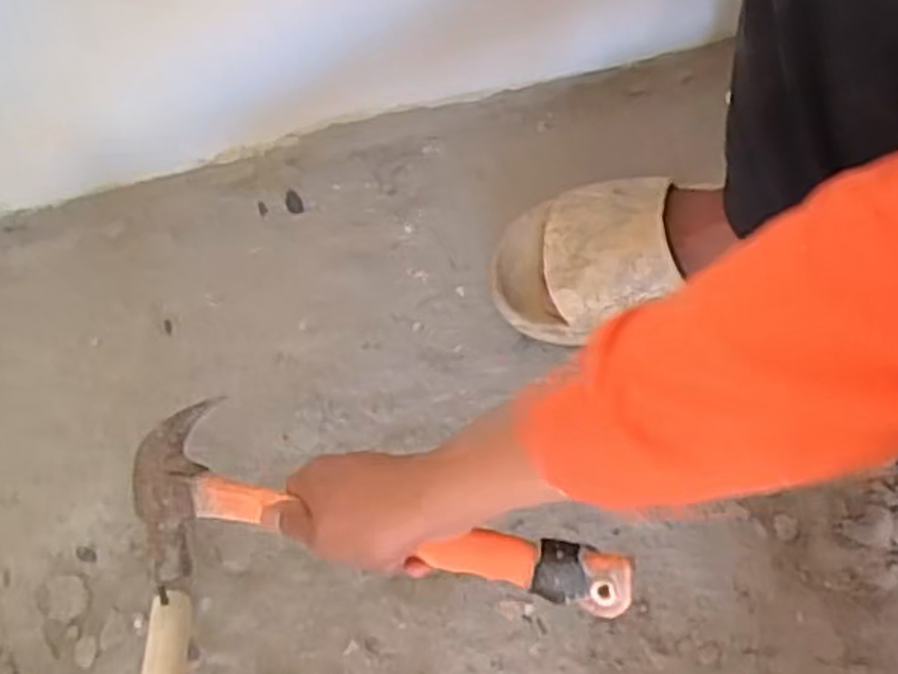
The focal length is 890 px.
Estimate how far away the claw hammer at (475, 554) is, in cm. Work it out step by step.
Edges: (146, 535), (631, 560)
Real span across the view ≈ 28.5 cm
Span in the image = √((631 - 146)² + (560 - 535)²) = 486 px
Distance from the camera = focal length · real span / span in the image = 890 · 28.5 / 486 = 52.2 cm
